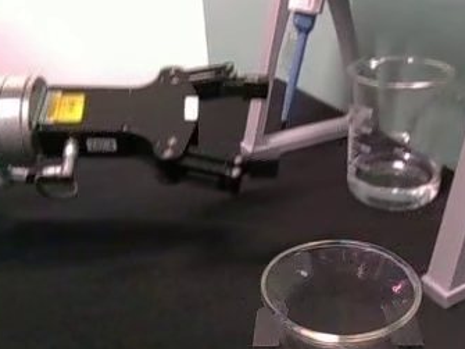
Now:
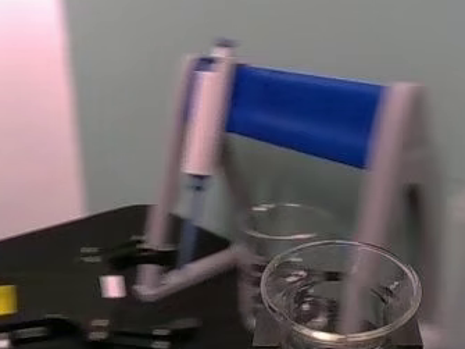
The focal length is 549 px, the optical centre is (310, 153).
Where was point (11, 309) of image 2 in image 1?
[80, 116]
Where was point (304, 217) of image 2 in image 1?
[425, 73]
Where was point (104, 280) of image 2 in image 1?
[187, 102]
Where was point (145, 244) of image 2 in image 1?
[233, 71]
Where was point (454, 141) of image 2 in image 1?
out of view
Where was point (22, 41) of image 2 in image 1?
out of view
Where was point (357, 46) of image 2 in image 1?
out of view
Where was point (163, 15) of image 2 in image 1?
out of view
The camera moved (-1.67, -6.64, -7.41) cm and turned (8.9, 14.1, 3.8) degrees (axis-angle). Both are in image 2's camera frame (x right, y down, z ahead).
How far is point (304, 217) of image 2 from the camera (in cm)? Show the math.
Match in image 1: (425, 73)
Lens distortion: small
Without the rotation = (425, 73) rotated by (-8.9, -14.1, -3.8) degrees = (285, 157)
Parallax in y = 157 - 217 = -60 px
Pixels from centre = 157 - 153 = 4 px
Depth = (focal length * move down - pixels from centre * move ahead) / parallax = (549 * (-6.64) - 4 * (-7.41)) / (-60) = (-3645.36 - (-29.64)) / (-60) = -3615.72 / (-60) = 60.3 cm
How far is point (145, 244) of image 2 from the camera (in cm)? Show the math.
Match in image 1: (233, 71)
Lens distortion: small
Without the rotation = (233, 71) rotated by (-8.9, -14.1, -3.8) degrees = (86, 165)
Parallax in y = 165 - 244 = -79 px
Pixels from centre = 165 - 153 = 12 px
Depth = (focal length * move down - pixels from centre * move ahead) / parallax = (549 * (-6.64) - 12 * (-7.41)) / (-79) = (-3645.36 - (-88.92)) / (-79) = -3556.44 / (-79) = 45.0 cm
